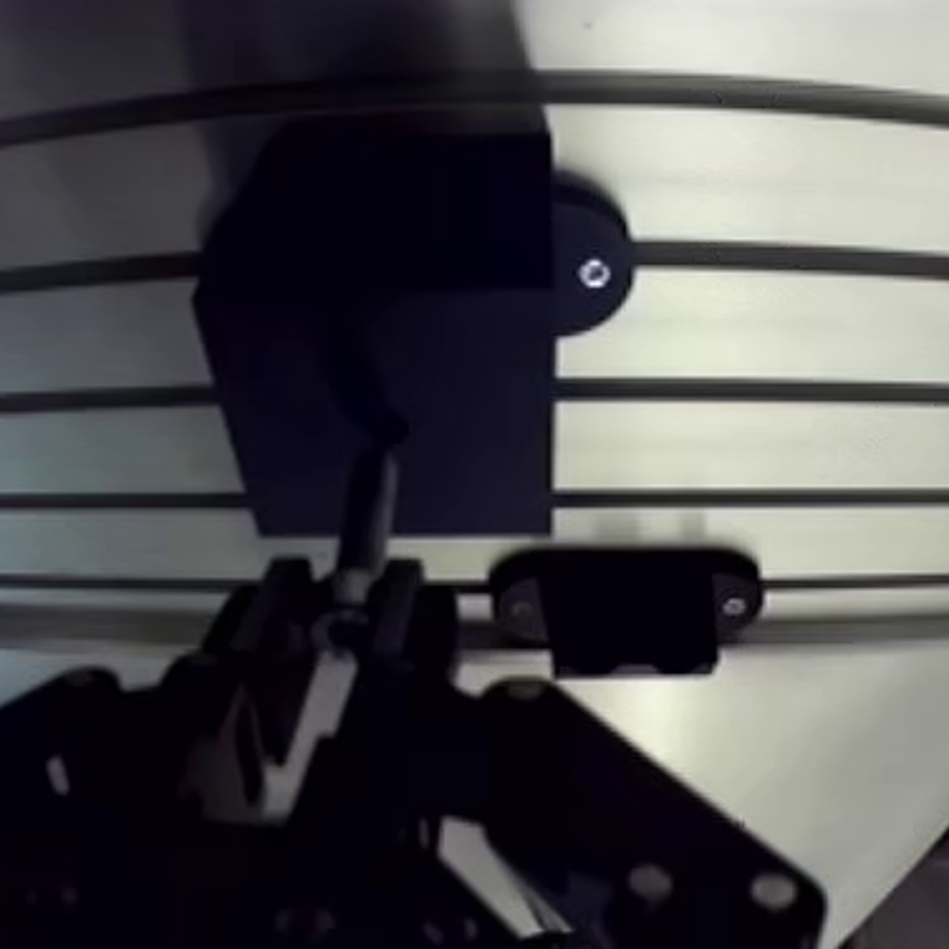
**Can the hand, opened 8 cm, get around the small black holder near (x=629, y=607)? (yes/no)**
yes

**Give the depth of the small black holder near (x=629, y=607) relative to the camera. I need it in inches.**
13.9 in

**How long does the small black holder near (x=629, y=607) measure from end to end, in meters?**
0.102 m

